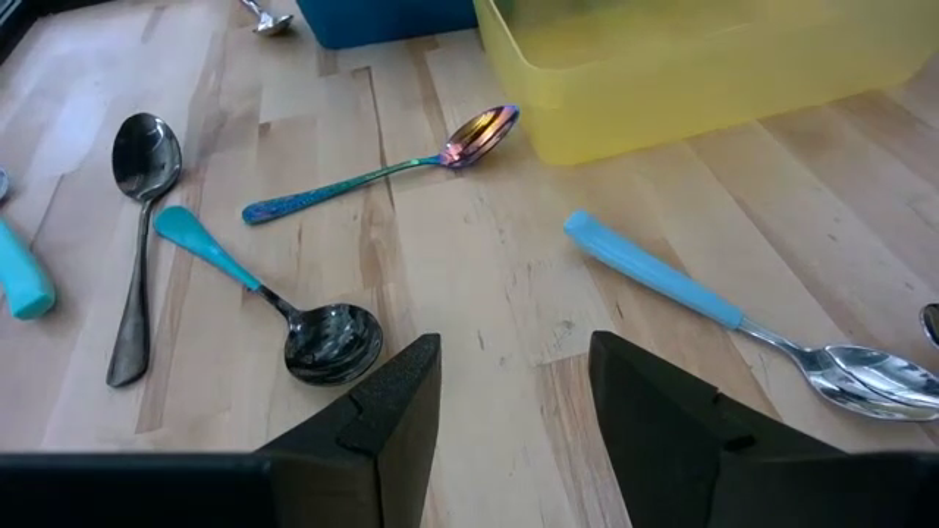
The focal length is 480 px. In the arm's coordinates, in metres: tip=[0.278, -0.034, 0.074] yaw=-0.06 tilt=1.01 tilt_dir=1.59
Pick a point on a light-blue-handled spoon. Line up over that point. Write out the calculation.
Light-blue-handled spoon: pixel (872, 382)
Going straight down, the gripper lands at: (531, 463)
Gap right in the picture ≈ 0.124 m
Gap up in the picture ≈ 0.019 m
Picture right, in the arm's axes = (cos(yaw), sin(yaw)) = (cos(-0.06), sin(-0.06)) = (0.998, -0.060)
Picture up, in the arm's axes = (-sin(yaw), cos(yaw)) = (0.060, 0.998)
Move = gap right × picture right + gap up × picture up = 0.124 × (0.998, -0.060) + 0.019 × (0.060, 0.998) = (0.125, 0.012) m
Goal = tip + move = (0.278, -0.034) + (0.125, 0.012) = (0.403, -0.022) m
Length of the move = √(0.125² + 0.012²) = 0.126 m
Lined up to begin with (within 0.02 m)? 0.126 ≥ 0.02, so no
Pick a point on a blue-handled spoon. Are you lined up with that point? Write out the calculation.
Blue-handled spoon: pixel (333, 332)
Going straight down, the gripper lands at: (531, 463)
Gap right in the picture ≈ -0.083 m
Gap up in the picture ≈ 0.055 m
Picture right, in the arm's axes = (cos(yaw), sin(yaw)) = (cos(-0.06), sin(-0.06)) = (0.998, -0.060)
Picture up, in the arm's axes = (-sin(yaw), cos(yaw)) = (0.060, 0.998)
Move = gap right × picture right + gap up × picture up = -0.083 × (0.998, -0.060) + 0.055 × (0.060, 0.998) = (-0.080, 0.060) m
Goal = tip + move = (0.278, -0.034) + (-0.080, 0.060) = (0.198, 0.026) m
Length of the move = √((-0.080)² + 0.060²) = 0.100 m
Lined up (within 0.02 m)? 0.100 ≥ 0.02, so no
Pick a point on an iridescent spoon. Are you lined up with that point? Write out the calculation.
Iridescent spoon: pixel (480, 134)
Going straight down, the gripper lands at: (531, 463)
Gap right in the picture ≈ -0.016 m
Gap up in the picture ≈ 0.182 m
Picture right, in the arm's axes = (cos(yaw), sin(yaw)) = (cos(-0.06), sin(-0.06)) = (0.998, -0.060)
Picture up, in the arm's axes = (-sin(yaw), cos(yaw)) = (0.060, 0.998)
Move = gap right × picture right + gap up × picture up = -0.016 × (0.998, -0.060) + 0.182 × (0.060, 0.998) = (-0.005, 0.183) m
Goal = tip + move = (0.278, -0.034) + (-0.005, 0.183) = (0.273, 0.149) m
Length of the move = √((-0.005)² + 0.183²) = 0.183 m
Lined up (within 0.02 m)? 0.183 ≥ 0.02, so no
